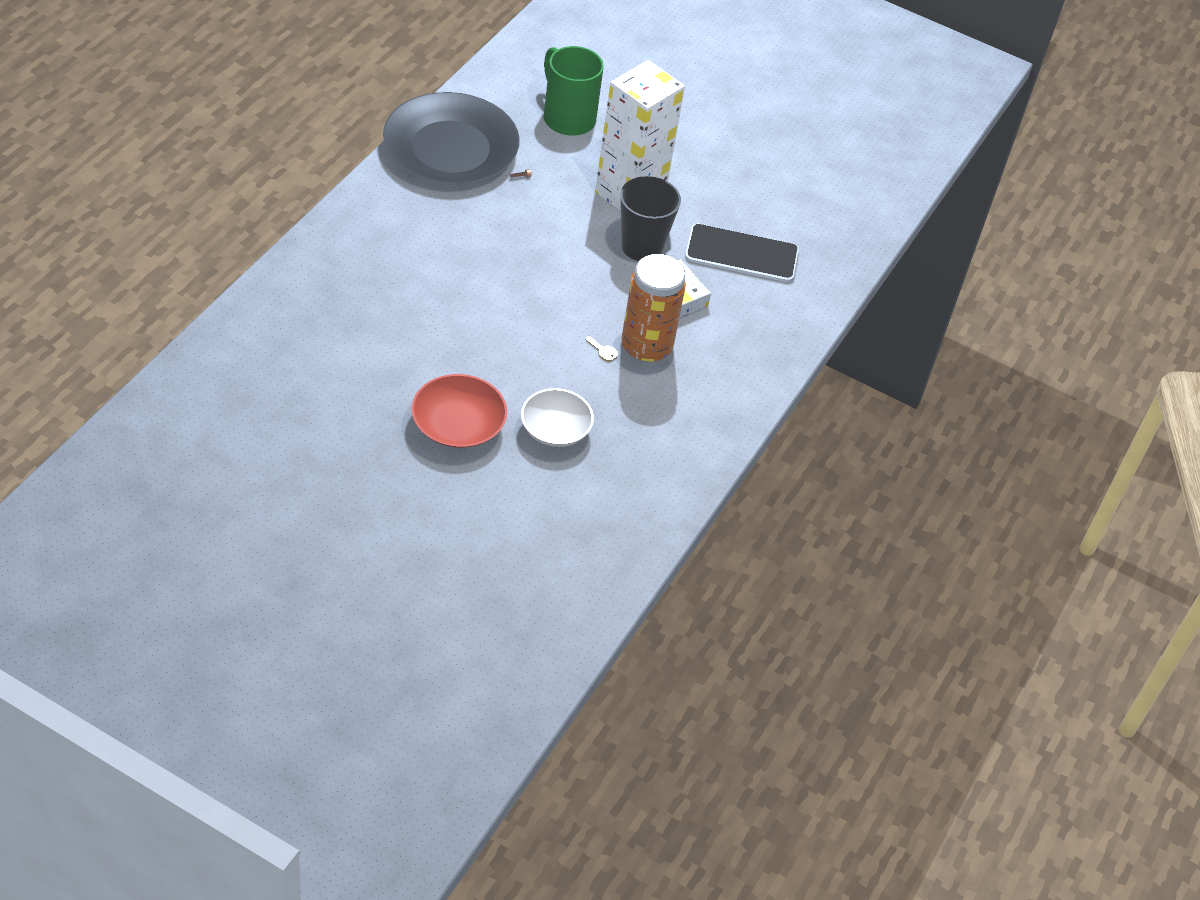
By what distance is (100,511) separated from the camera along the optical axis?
2.250 metres

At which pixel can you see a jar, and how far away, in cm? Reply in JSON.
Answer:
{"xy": [653, 307], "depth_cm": 241.3}

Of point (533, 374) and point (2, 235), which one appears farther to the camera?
point (2, 235)

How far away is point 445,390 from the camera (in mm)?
2412

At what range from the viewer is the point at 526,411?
239.7 centimetres

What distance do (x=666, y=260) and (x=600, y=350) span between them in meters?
0.157

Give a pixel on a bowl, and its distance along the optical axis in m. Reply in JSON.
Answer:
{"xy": [459, 410], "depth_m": 2.404}

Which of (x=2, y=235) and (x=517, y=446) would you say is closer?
(x=517, y=446)

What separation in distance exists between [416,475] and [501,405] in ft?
0.480

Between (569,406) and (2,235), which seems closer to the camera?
(569,406)

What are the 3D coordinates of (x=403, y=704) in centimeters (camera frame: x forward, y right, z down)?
(212.5, -22.0, 28.5)

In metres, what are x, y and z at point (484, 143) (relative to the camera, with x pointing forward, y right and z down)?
(2.730, -0.166, -0.441)

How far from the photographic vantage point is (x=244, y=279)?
99.00 inches

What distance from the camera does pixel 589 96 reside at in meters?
2.720

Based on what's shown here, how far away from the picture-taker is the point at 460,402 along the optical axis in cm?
241.3

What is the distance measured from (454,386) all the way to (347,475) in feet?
0.625

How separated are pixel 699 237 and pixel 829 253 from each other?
0.186 meters

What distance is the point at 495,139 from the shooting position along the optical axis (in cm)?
273.2

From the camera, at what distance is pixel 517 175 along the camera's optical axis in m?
2.691
